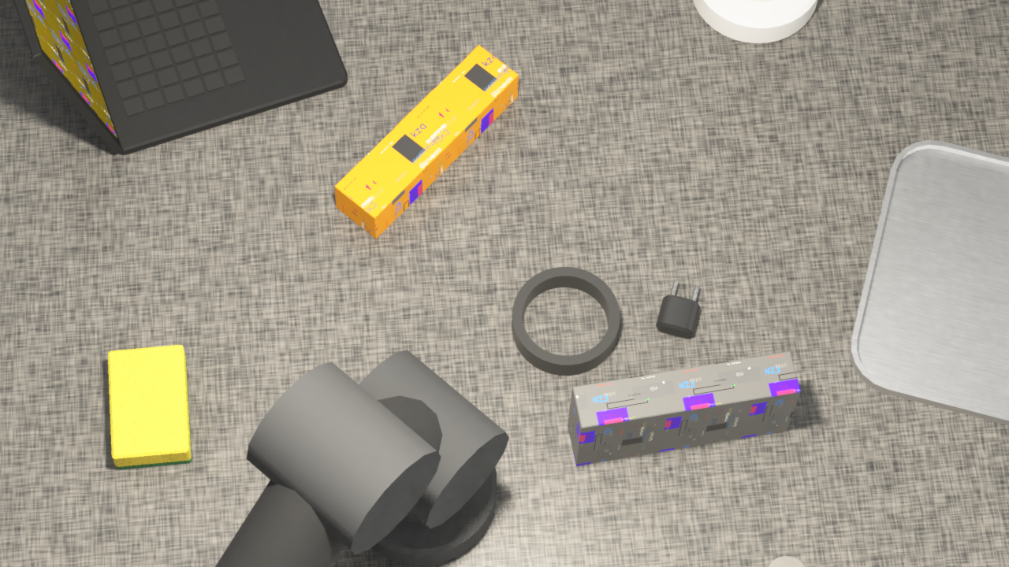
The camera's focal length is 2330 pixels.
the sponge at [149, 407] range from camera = 197 cm
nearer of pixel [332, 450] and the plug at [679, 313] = pixel [332, 450]
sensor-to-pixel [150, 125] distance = 210 cm
